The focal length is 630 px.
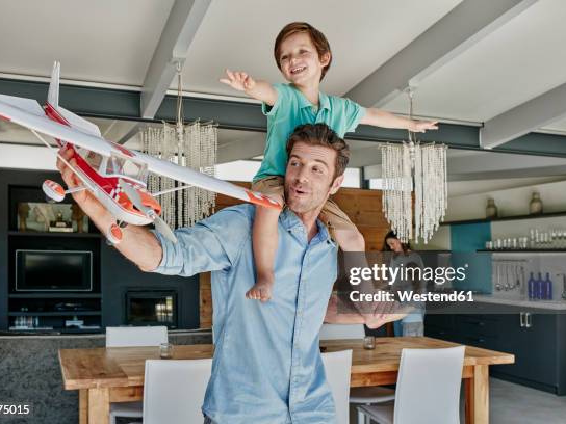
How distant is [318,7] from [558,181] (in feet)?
17.7

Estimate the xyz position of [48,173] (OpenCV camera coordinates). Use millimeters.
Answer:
(-2803, -466, 7494)

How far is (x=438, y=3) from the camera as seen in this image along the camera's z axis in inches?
149

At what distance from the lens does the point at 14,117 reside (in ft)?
2.43

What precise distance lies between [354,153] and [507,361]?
4.49m

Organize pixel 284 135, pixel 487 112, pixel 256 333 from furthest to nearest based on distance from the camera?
pixel 487 112 > pixel 284 135 > pixel 256 333

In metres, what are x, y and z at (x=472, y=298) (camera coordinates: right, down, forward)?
(2.44, 1.11, 8.07)

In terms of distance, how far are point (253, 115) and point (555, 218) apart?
4230 millimetres

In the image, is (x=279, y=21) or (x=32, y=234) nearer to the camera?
(x=279, y=21)

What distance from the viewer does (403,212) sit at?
231 inches

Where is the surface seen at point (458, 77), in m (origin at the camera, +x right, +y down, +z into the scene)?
(1.36, -1.04, 4.88)

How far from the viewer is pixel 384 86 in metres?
4.79

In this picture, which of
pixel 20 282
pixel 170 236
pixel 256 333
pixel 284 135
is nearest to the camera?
pixel 170 236

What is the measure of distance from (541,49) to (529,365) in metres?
3.88

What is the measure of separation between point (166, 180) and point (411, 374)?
2860mm

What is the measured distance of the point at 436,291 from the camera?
9.50m

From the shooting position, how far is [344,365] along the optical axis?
3.26m

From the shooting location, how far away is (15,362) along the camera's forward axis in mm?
4303

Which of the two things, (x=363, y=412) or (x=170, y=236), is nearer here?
(x=170, y=236)

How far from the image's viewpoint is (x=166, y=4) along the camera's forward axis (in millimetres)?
3670

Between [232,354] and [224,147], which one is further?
[224,147]

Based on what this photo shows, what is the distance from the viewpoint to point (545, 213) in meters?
7.62

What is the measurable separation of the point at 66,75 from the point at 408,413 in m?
3.40
